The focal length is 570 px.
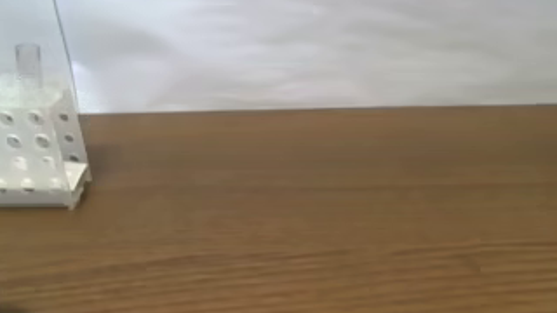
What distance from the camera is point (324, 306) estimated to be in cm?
35.4

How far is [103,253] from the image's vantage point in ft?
1.358

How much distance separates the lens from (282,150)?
0.550 metres

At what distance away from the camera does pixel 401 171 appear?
506mm

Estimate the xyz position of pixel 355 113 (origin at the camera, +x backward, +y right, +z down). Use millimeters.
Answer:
(-621, 85, -45)

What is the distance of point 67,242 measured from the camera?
427 millimetres

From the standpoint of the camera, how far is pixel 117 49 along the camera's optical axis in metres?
0.606

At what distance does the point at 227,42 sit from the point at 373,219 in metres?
0.266

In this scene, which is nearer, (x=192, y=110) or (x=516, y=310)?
(x=516, y=310)

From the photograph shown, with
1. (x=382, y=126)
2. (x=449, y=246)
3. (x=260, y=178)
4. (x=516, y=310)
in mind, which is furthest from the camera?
(x=382, y=126)

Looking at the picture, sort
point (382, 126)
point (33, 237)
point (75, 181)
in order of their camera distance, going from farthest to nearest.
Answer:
1. point (382, 126)
2. point (75, 181)
3. point (33, 237)

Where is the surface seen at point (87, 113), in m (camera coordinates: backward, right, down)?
(-0.637, -0.205, -0.045)

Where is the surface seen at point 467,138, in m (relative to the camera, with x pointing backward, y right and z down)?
(-0.562, 0.189, -0.018)

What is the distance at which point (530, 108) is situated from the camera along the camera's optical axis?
0.623m

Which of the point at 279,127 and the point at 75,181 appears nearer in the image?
the point at 75,181

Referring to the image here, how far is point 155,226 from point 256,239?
0.081 m

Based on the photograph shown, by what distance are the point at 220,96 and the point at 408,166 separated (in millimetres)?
227

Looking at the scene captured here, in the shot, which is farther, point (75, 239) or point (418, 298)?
point (75, 239)

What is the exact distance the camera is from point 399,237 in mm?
417

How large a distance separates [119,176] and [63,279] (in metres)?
0.142

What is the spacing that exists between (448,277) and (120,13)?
16.21 inches

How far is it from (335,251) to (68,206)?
8.70 inches

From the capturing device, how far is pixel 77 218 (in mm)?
455
